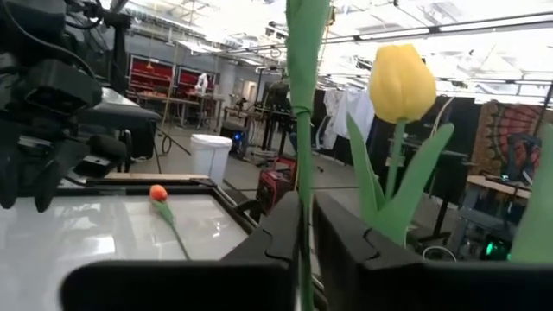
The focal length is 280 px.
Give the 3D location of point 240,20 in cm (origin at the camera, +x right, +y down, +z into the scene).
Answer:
(-76.5, -265.4, 538.3)

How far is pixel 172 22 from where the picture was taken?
5.404 metres

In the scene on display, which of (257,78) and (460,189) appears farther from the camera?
(257,78)

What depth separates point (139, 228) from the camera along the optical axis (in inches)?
20.43

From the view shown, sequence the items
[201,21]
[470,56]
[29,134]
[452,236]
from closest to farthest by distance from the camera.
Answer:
[29,134]
[452,236]
[470,56]
[201,21]

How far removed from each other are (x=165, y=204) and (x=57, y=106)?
355mm

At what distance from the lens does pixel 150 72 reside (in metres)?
5.556

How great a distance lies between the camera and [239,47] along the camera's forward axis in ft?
18.314

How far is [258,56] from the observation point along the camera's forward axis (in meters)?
5.555

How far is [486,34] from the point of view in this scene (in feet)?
14.160

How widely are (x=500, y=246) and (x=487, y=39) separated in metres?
3.452

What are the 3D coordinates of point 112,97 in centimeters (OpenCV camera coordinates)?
(-73.5, -26.4, 121.7)

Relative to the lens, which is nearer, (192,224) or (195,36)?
(192,224)

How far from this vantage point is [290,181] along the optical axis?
343.0cm

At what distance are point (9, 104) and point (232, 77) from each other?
224.03 inches

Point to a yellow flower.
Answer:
(399, 82)

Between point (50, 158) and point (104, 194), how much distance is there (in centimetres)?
38.1

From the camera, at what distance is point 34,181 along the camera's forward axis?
0.925 ft
